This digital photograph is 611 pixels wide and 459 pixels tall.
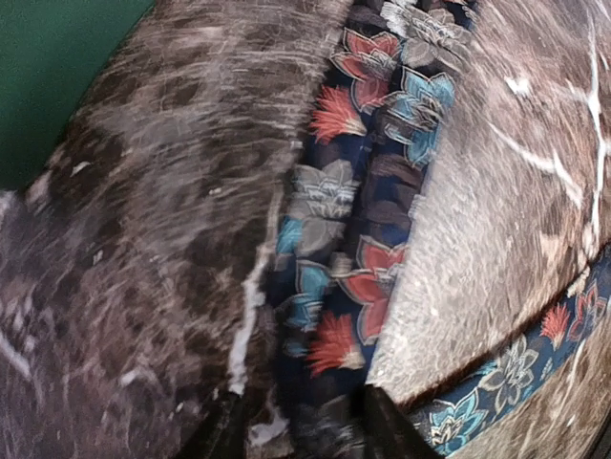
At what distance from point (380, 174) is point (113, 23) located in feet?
0.379

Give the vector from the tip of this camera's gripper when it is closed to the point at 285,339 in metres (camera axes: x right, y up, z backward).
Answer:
(-0.006, 0.017, -0.016)

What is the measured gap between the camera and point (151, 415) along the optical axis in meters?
0.103

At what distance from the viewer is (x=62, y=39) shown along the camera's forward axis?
0.239 ft

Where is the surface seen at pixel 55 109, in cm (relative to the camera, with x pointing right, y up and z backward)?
(-8.7, 4.4, -9.0)

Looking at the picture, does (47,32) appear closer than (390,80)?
Yes

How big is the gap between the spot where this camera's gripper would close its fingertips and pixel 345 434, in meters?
0.025

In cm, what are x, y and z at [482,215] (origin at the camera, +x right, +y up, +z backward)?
(7.5, 0.6, -11.8)

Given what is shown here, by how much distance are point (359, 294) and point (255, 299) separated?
35 millimetres

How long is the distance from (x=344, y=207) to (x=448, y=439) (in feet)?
0.343

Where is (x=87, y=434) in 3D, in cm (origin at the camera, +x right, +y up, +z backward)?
(-8.8, -8.5, -9.9)

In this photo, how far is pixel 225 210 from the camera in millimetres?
110

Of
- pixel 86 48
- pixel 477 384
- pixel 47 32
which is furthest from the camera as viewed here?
pixel 477 384

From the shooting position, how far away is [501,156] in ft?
0.397

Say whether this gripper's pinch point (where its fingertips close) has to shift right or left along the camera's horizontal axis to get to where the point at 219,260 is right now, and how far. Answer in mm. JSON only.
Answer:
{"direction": "left", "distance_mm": 29}

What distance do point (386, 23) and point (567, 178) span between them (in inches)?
4.59

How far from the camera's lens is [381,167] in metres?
0.114

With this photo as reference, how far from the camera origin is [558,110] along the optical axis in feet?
0.417

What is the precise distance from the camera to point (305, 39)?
4.59 inches

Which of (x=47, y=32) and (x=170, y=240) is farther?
(x=170, y=240)

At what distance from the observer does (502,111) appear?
12.3 cm

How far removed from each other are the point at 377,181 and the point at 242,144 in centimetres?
5.0

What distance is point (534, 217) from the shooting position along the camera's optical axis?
0.396ft

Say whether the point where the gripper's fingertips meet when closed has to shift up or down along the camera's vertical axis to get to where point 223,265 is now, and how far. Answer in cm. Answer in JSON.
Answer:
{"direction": "up", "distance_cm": 4.2}

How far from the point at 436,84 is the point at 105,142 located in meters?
0.135

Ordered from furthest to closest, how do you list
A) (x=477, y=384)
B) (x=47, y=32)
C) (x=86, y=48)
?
(x=477, y=384) → (x=86, y=48) → (x=47, y=32)
